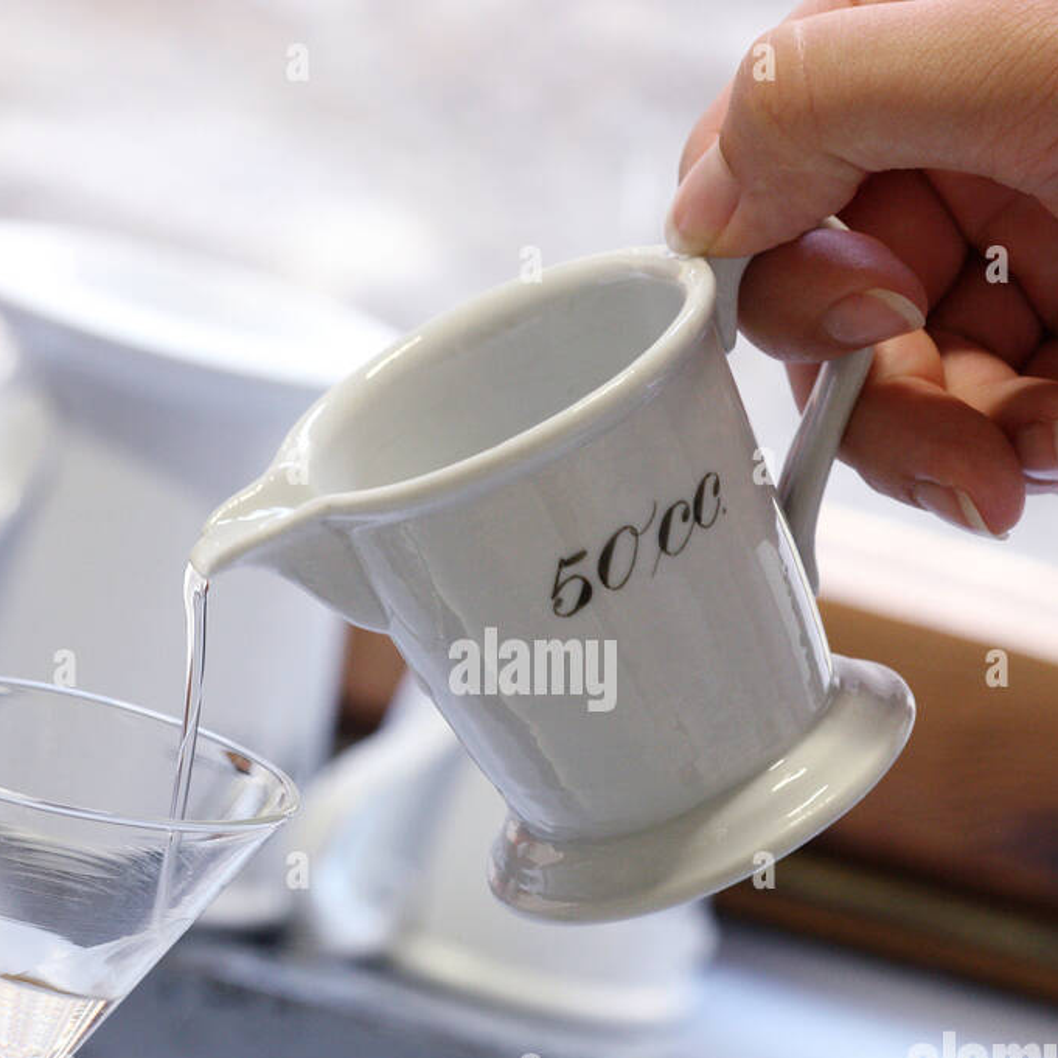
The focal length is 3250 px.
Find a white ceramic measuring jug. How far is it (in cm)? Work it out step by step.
Position in the image: (592, 577)
Opposite edges: (423, 328), (780, 855)
Apparent size = √((780 - 423)² + (855 - 328)²) = 637 px
Actual size ≈ 6.6 cm
Depth = focal length × actual size / apparent size = 3250 × 6.6 / 637 = 33.7 cm
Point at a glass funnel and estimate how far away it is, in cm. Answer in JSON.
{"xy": [53, 845], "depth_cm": 31.4}
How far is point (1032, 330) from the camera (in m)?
0.441
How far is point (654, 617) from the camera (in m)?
0.332
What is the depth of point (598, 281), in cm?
34.4
